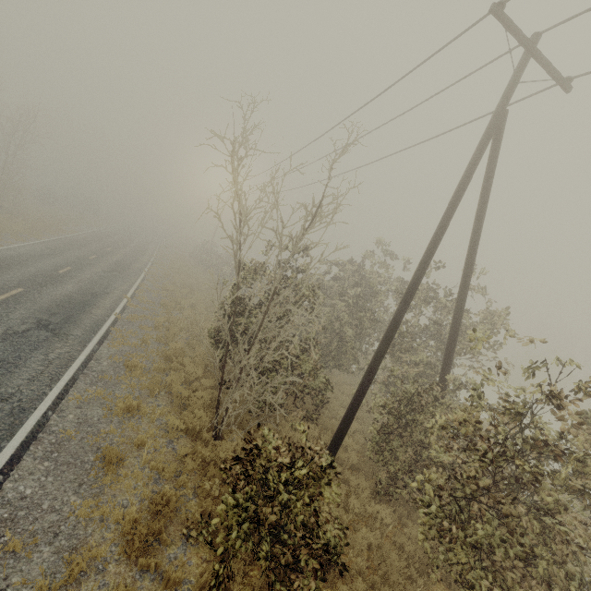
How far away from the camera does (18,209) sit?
3019cm

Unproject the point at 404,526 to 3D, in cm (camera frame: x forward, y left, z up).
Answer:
(796, -295, -623)

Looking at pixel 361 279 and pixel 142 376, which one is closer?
pixel 142 376

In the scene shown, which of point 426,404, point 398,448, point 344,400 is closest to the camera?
point 398,448

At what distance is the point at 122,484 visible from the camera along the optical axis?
602 cm

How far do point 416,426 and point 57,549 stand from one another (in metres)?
7.68

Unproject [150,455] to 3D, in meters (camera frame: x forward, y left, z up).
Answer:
(7.02, 3.43, -3.81)

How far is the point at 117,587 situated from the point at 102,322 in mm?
10362

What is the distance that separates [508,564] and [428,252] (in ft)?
19.6

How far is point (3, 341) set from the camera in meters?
8.78

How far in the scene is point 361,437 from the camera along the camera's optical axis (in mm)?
11047

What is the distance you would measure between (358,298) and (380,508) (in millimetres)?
7898

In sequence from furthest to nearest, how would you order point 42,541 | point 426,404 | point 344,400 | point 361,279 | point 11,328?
1. point 361,279
2. point 344,400
3. point 11,328
4. point 426,404
5. point 42,541

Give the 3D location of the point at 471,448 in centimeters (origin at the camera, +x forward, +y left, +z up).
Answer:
(486, -289, -251)

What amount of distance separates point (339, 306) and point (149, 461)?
30.6ft

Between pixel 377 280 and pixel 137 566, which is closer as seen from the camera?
pixel 137 566

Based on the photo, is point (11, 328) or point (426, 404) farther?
point (11, 328)

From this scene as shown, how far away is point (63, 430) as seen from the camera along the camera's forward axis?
6766mm

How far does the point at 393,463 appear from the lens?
823 cm

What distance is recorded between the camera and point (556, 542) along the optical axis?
4945 mm

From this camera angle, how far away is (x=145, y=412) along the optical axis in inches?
329
